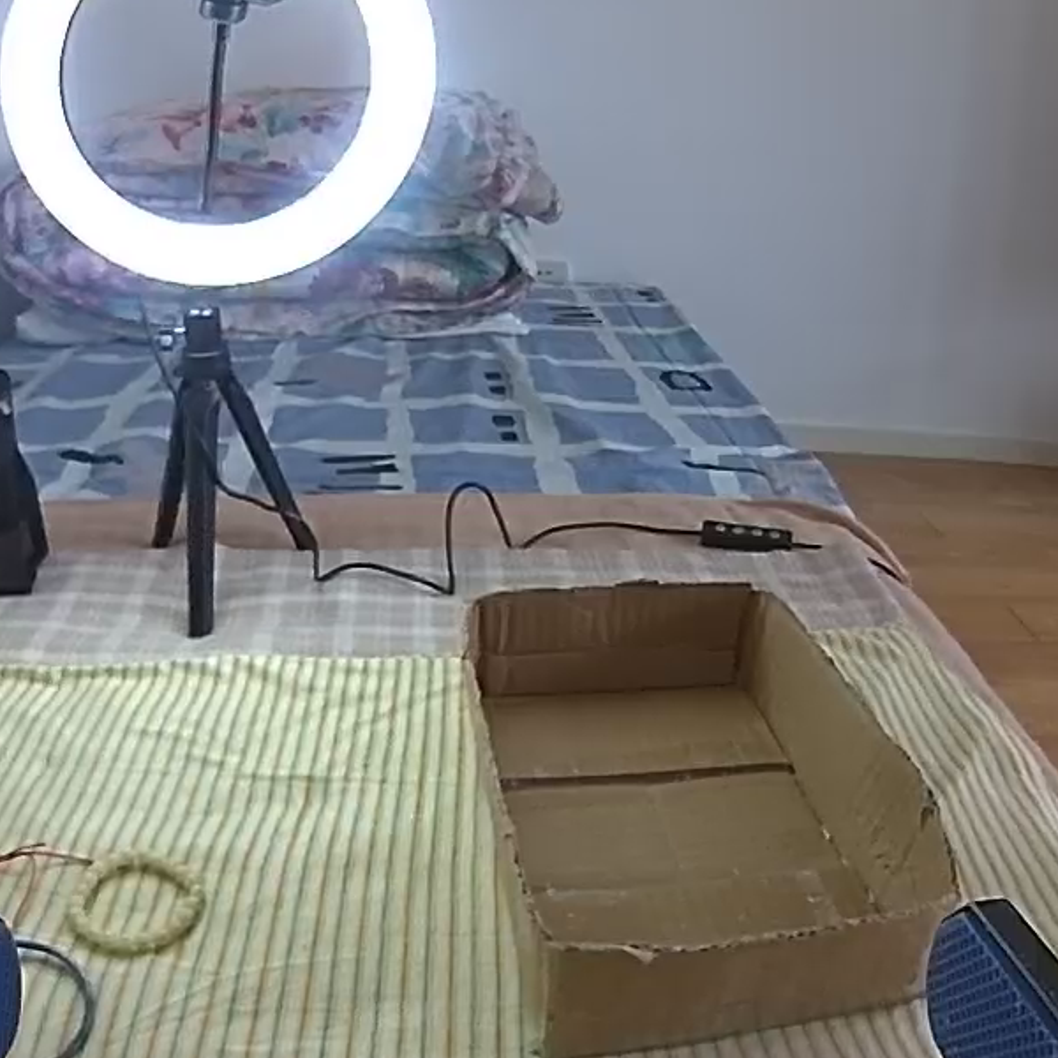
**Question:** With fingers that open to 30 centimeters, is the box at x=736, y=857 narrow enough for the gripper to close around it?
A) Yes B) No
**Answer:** A

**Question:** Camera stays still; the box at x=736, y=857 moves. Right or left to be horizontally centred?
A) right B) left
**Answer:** B

